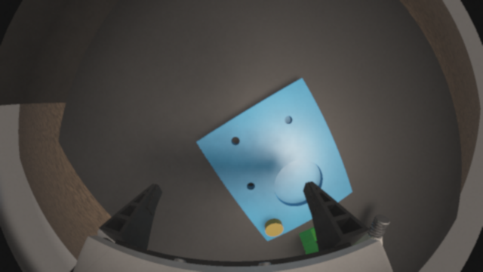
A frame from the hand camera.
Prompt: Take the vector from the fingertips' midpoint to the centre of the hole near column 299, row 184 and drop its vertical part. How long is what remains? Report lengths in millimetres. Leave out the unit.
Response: 67

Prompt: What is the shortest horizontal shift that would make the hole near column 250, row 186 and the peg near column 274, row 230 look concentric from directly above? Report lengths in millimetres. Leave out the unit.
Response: 57

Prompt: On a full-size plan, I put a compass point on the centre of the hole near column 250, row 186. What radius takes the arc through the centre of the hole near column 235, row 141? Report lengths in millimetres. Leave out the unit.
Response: 47

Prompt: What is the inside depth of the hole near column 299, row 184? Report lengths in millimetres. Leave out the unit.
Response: 7

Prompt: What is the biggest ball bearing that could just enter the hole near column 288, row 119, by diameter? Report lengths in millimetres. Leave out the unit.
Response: 8

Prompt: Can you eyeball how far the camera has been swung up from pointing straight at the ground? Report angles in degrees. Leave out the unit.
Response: 8

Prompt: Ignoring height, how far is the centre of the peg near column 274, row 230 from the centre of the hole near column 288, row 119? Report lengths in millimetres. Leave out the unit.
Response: 116

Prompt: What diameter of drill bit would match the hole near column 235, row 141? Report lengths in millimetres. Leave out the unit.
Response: 8

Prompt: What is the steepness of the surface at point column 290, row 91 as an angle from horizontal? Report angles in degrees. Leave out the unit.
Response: 0

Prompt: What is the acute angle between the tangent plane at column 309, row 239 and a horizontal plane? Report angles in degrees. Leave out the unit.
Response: 67

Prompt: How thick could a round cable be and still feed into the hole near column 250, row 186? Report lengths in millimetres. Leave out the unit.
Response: 8

